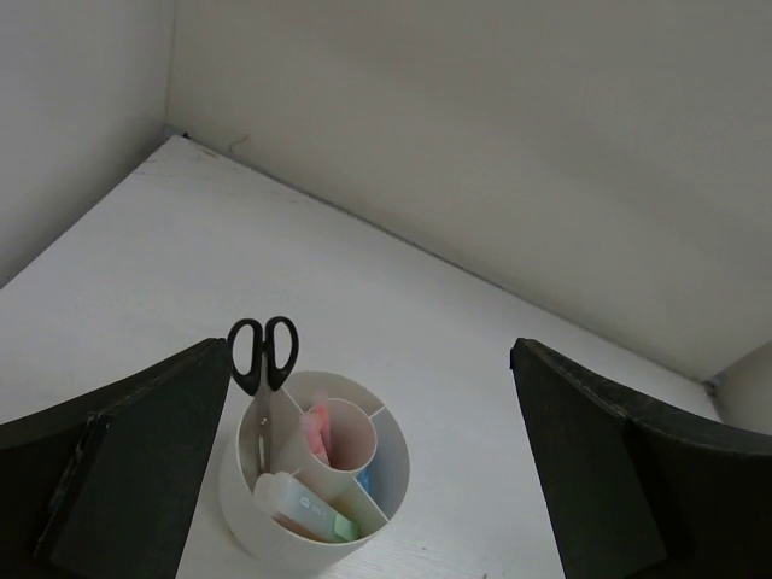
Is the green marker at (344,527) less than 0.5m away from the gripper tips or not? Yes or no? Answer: Yes.
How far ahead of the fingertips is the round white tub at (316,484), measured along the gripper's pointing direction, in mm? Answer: 30mm.
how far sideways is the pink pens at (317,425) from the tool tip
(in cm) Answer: Left 4.7cm.
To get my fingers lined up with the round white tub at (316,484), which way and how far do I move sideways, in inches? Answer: Left 1.9in.
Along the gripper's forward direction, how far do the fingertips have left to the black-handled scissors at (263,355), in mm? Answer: 120mm.
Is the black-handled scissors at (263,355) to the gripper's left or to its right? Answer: Left.
